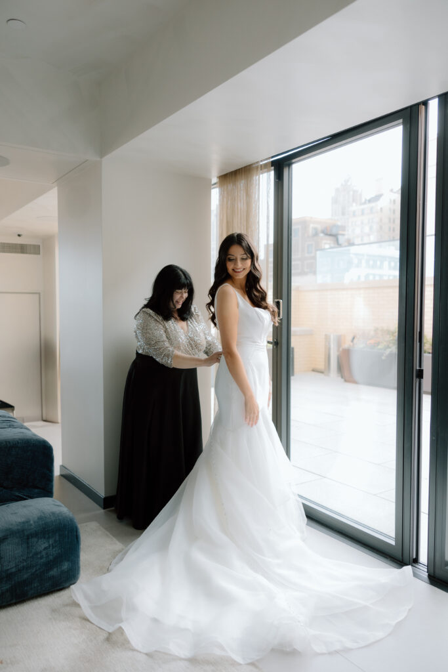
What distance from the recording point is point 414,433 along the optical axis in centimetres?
269

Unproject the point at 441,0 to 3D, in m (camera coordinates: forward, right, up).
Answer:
(1.69, 0.71, 1.09)

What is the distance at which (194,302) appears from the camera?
381 cm

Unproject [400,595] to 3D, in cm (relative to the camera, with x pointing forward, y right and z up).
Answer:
(236, 80, -118)

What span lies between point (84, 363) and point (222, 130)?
6.24ft

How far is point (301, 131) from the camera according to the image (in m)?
2.93

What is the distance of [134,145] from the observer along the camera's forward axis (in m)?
3.20

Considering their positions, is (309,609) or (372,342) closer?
(309,609)

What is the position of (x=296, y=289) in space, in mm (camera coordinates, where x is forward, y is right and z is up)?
(3469, 482, 313)

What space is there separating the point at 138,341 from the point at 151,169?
1.29 meters

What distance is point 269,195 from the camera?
11.4 ft

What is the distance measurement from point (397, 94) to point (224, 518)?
2.13 meters

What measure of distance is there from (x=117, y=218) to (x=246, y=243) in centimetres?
123

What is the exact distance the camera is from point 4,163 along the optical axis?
360 cm

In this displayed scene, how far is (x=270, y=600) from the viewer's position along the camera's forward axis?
2.14m

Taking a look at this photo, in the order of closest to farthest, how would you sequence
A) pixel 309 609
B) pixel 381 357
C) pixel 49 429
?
pixel 309 609, pixel 381 357, pixel 49 429

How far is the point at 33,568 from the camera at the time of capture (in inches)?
93.4

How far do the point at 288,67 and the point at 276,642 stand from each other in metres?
2.30

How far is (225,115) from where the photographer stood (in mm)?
2744

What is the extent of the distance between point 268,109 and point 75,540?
2329mm

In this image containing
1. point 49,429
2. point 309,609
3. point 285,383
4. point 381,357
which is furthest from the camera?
point 49,429

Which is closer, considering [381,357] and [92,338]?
[381,357]
